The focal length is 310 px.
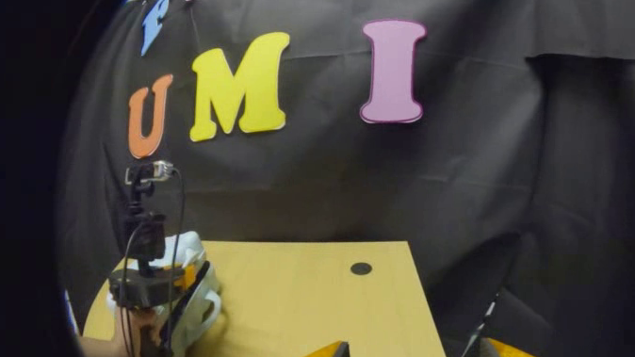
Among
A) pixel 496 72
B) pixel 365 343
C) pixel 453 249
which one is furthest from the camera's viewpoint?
pixel 453 249

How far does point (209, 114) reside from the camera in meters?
0.826

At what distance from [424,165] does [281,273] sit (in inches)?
19.12

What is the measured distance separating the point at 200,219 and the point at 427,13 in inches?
36.90

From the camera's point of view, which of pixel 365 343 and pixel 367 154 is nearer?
pixel 365 343

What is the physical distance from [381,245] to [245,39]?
0.786m

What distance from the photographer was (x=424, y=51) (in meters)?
0.671

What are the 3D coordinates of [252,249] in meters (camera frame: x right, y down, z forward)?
(-0.201, 0.226, 0.861)

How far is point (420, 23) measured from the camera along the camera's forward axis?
2.160 ft

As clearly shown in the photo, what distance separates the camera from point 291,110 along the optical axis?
77.0 centimetres

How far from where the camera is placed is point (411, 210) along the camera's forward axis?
2.584ft

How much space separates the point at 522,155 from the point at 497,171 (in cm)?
10.1

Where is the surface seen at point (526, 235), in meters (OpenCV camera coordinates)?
(0.640, 0.192, 0.748)

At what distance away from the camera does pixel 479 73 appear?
26.60 inches

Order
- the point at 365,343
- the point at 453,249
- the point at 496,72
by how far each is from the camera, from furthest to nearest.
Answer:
the point at 453,249, the point at 496,72, the point at 365,343

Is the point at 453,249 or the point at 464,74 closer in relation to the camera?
the point at 464,74

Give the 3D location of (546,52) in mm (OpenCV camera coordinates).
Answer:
(597, -456, 605)

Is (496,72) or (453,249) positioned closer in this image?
(496,72)

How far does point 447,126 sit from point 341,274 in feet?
1.647

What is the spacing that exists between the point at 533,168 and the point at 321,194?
0.626m

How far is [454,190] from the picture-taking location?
2.465 feet

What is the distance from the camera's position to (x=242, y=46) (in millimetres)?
766

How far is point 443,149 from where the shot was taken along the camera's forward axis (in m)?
0.733
